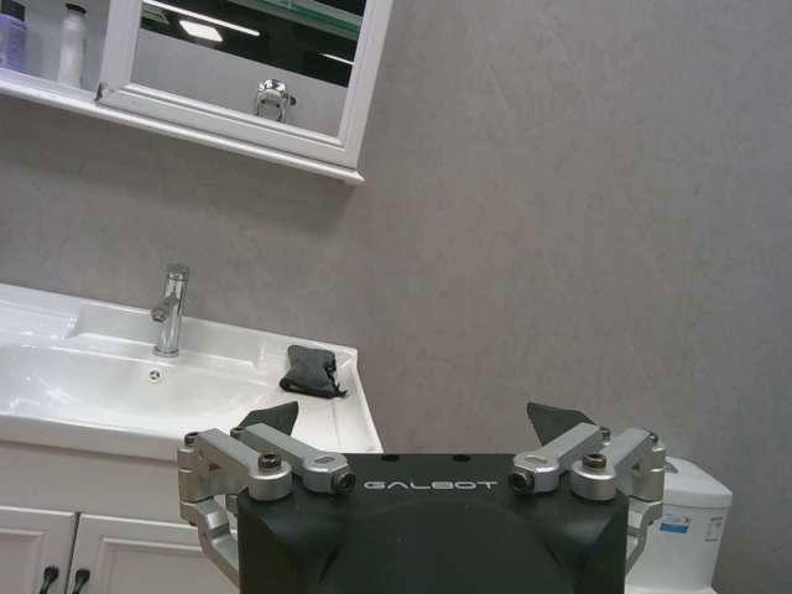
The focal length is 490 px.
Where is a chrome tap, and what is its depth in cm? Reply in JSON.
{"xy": [168, 308], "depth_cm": 93.9}
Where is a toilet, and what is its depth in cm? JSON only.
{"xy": [677, 559], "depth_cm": 124.4}
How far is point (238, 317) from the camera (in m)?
1.09
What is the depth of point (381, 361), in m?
1.18
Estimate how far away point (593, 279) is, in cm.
123.4
